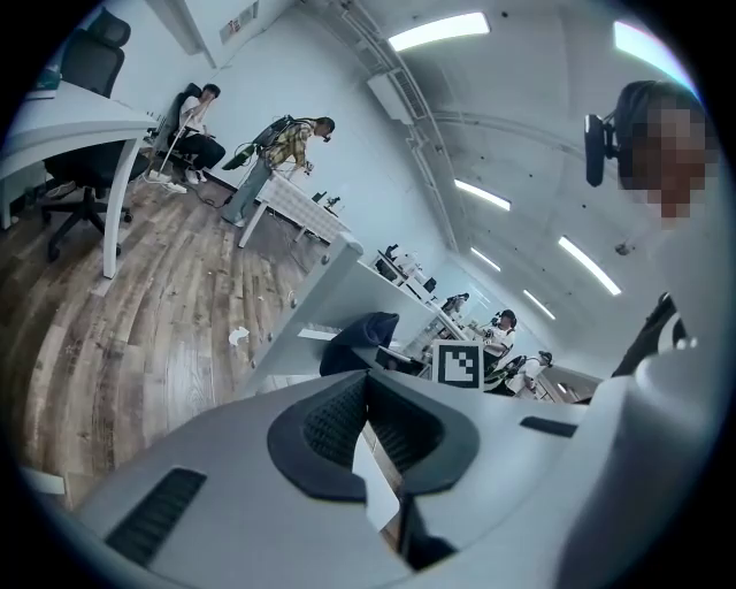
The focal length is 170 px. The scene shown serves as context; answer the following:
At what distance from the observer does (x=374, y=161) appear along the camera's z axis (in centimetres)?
303.4

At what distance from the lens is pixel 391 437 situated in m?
0.09

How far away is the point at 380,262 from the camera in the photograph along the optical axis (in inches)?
167.18

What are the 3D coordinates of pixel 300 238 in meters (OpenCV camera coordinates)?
(-1.127, -0.873, 2.853)

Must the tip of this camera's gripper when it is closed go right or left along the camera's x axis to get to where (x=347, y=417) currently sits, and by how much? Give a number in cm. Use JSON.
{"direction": "left", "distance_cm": 1.9}

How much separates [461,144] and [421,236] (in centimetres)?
289.3

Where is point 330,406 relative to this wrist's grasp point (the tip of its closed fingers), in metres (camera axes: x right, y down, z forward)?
(-0.027, 0.012, -0.026)

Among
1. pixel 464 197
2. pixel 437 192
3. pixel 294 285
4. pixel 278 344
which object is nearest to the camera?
pixel 278 344

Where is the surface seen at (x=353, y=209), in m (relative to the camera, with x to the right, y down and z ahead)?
(-0.259, -1.711, 3.561)

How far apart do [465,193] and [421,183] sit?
125.4 cm

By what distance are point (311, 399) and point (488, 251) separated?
6.63 meters

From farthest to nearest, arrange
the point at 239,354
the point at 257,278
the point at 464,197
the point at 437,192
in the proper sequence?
1. the point at 464,197
2. the point at 437,192
3. the point at 257,278
4. the point at 239,354

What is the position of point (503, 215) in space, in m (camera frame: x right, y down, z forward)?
(3.407, -1.817, 3.455)

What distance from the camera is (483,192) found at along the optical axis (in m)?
2.40

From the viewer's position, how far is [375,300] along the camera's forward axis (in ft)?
0.84

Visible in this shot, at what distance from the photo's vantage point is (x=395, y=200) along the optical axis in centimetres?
390.4

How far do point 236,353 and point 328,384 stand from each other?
3.163 feet

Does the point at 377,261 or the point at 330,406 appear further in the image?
the point at 377,261

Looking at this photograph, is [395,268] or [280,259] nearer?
[280,259]

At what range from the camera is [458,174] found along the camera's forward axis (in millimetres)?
3502

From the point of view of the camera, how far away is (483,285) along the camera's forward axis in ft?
16.66

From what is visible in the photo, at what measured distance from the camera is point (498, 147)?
203.9cm

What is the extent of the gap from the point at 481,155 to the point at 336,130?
2753 millimetres

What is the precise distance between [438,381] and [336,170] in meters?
3.57

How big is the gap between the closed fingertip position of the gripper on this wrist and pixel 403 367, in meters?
0.12

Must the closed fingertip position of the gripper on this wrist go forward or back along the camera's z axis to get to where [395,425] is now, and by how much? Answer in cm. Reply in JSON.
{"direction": "back", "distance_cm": 2.2}

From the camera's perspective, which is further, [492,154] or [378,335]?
[492,154]
